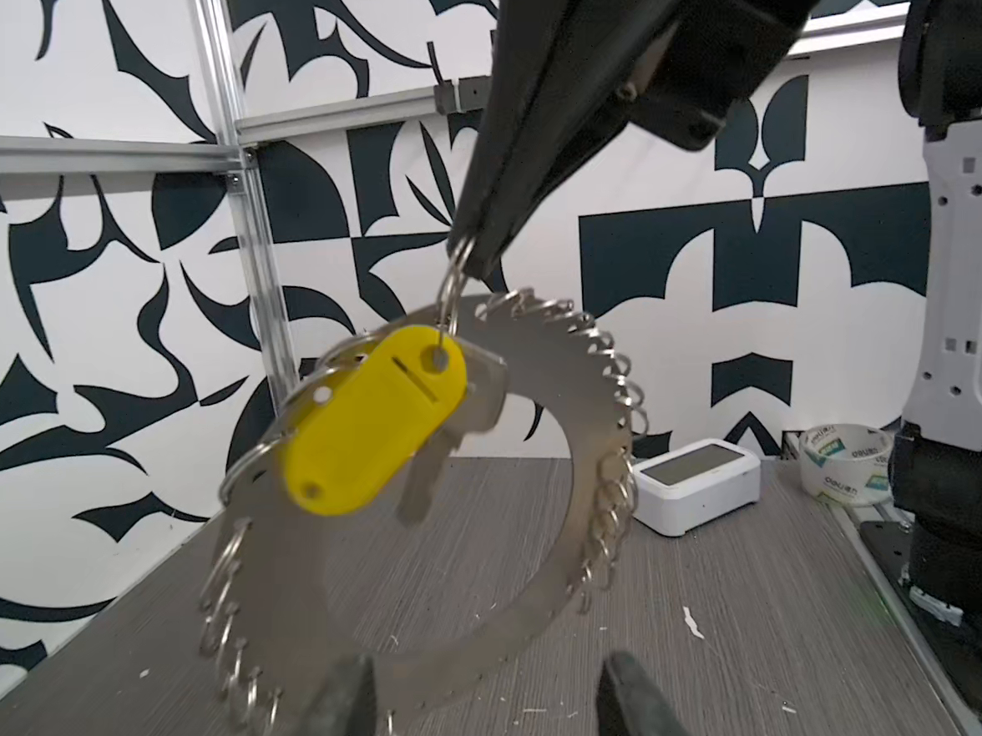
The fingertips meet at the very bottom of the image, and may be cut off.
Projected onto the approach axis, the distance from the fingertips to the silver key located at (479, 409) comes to 2.3 inches.
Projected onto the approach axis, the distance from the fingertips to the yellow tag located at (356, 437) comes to 1.8 inches.
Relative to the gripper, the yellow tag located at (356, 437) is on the left.
